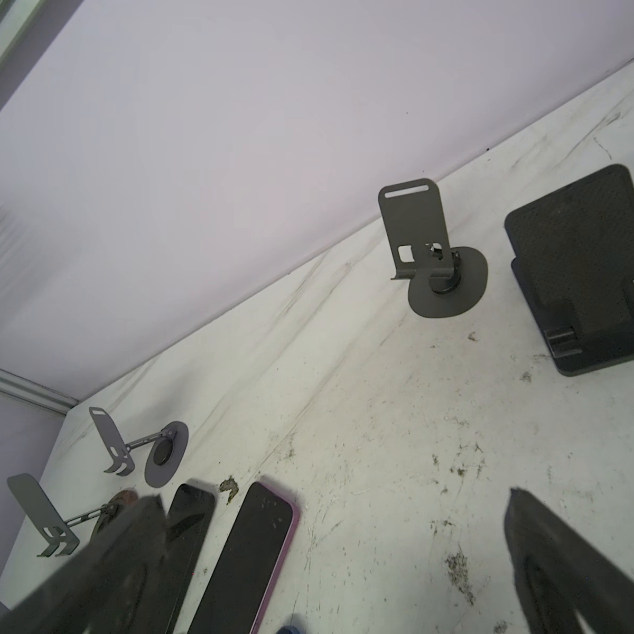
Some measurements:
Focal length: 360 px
Relative to my fingers, the black stand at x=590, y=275 is on my right.
Projected onto the approach axis, the distance from the fingertips to the black stand comes to 0.146 m.
In the end effector frame, the vertical misalignment between the approach axis and the black stand is 0.002 m up.
